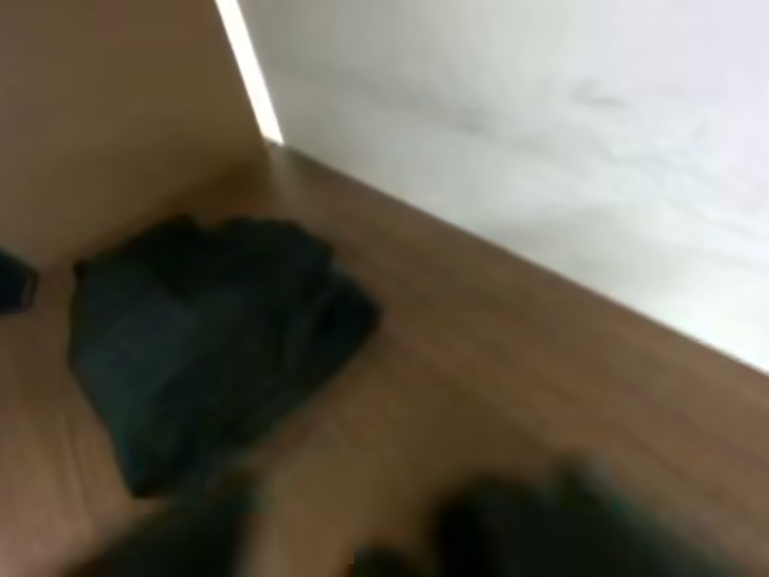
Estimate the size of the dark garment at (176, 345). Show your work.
Actual size: about 20.3 cm
Opposite edges: (97, 407), (315, 239)
Size in pixels = sqrt((315 - 97)^2 + (407 - 239)^2) = 275 px
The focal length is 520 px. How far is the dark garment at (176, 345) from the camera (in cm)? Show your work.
Distance from the camera = focal length * actual size / size in pixels = 520 * 20.3 / 275 = 38.4 cm
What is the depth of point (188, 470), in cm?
35.5
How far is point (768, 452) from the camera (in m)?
0.330
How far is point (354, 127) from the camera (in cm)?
60.6
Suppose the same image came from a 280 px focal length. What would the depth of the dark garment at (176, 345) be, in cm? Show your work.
Distance from the camera = focal length * actual size / size in pixels = 280 * 20.3 / 275 = 20.7 cm
